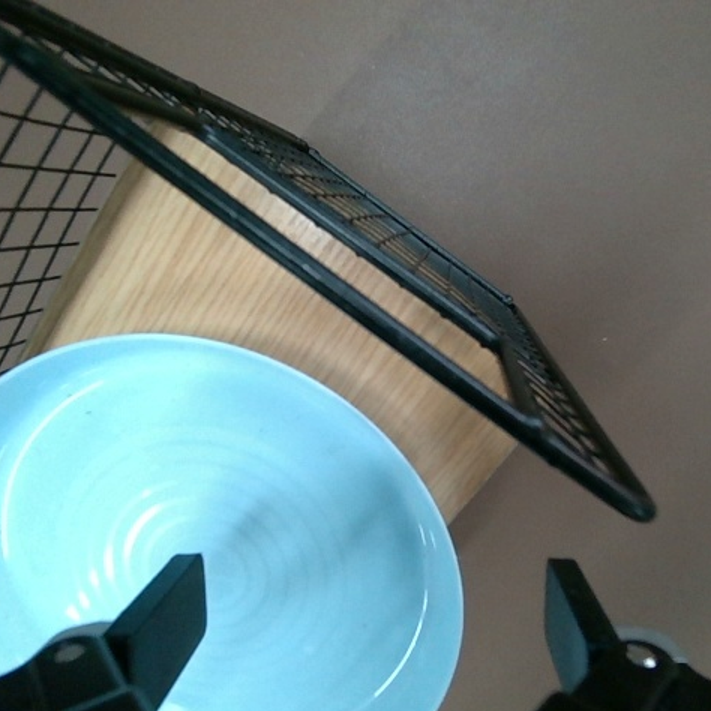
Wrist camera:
whats the distance to the plate at (206, 495) from the gripper fingers
Roughly is fine.

The fingertips are 7 centimetres from the plate at (206, 495).

